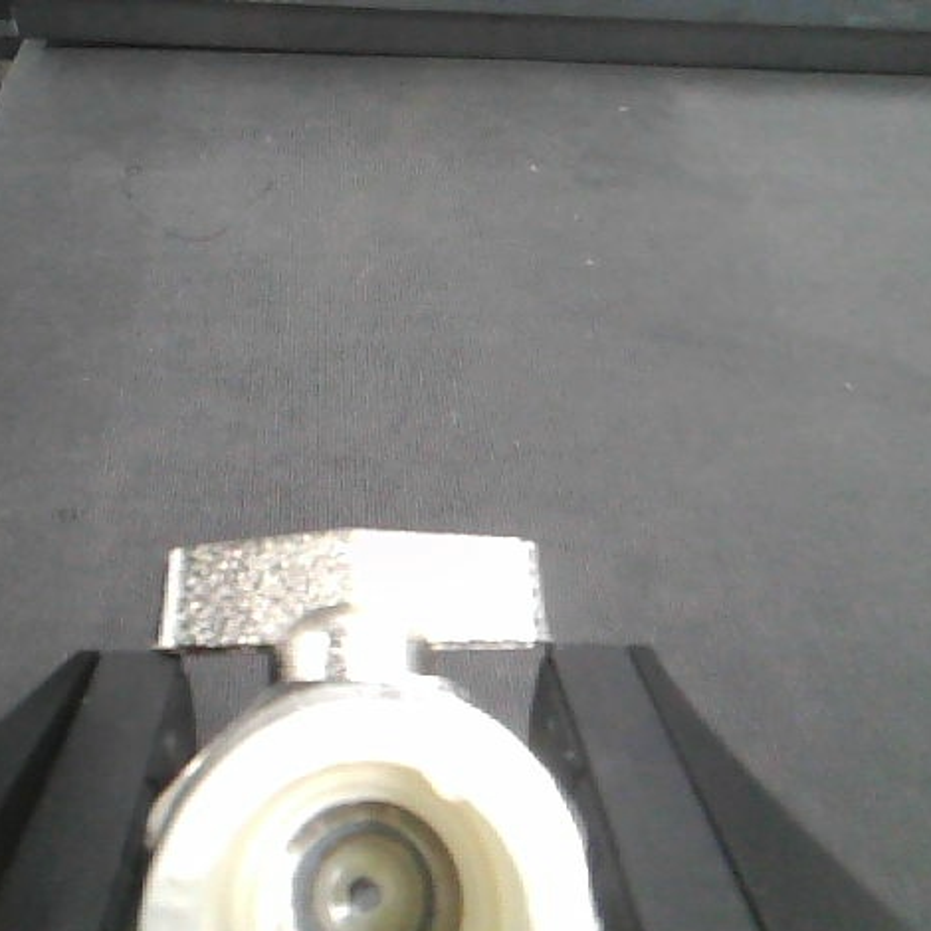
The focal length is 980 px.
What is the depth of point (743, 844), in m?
0.083
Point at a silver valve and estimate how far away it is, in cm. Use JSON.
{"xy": [359, 795], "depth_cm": 9.5}
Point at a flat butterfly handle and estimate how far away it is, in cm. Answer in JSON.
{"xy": [353, 591], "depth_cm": 11.3}
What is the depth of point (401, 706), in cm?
9.8
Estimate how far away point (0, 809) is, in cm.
8.5
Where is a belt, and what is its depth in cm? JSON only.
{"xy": [428, 298], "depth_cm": 62.3}
